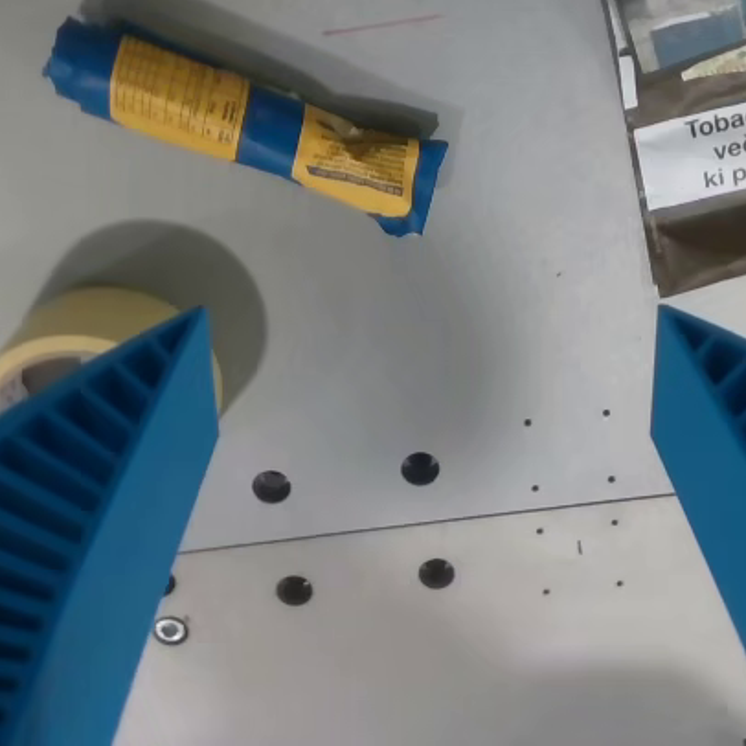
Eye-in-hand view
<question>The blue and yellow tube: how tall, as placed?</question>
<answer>Roughly 3.5 centimetres.</answer>
